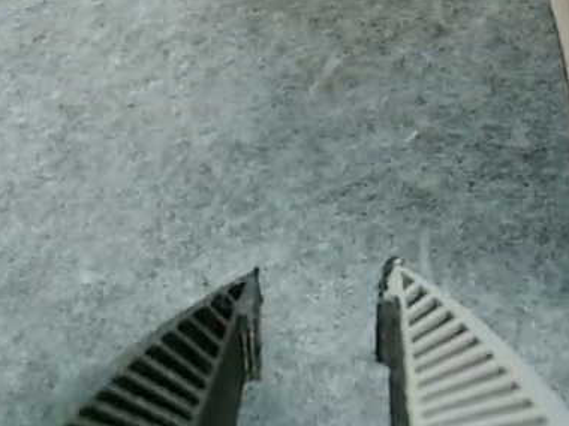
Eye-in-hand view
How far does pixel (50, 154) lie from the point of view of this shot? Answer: roughly 26.1 cm
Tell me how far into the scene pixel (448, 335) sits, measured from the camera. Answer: roughly 10.6 cm
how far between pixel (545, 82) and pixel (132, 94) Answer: roughly 15.1 cm
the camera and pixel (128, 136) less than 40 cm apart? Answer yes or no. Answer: yes
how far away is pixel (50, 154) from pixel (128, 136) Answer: roughly 3.3 cm
